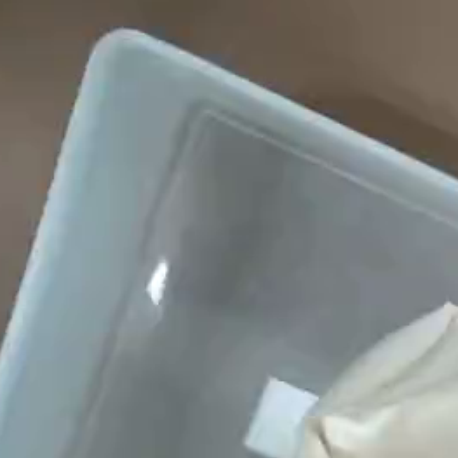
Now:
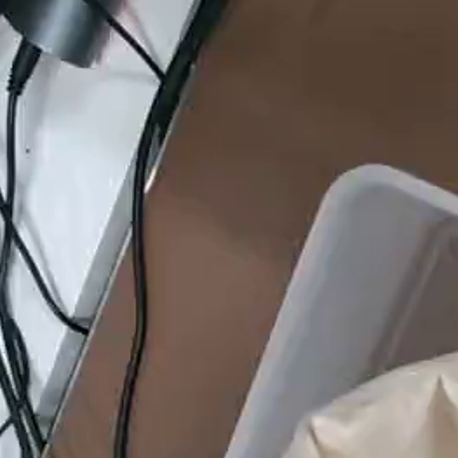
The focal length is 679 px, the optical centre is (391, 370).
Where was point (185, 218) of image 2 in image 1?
out of view
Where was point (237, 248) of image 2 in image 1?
[26, 130]
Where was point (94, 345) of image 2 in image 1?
out of view
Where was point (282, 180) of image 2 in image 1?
[62, 70]
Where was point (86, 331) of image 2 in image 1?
out of view
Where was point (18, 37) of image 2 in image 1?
out of view
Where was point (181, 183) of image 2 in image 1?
out of view
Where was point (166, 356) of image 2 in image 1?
out of view
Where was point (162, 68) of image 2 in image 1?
out of view
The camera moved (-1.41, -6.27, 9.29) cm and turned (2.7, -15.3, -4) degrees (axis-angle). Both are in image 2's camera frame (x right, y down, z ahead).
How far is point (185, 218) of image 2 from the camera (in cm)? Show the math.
In image 1: out of view, so can't triangulate
Estimated depth ≈ 30.1 cm
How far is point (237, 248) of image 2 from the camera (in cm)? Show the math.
In image 1: (26, 130)
Lens distortion: too large to triangulate
Estimated depth ≈ 29.6 cm
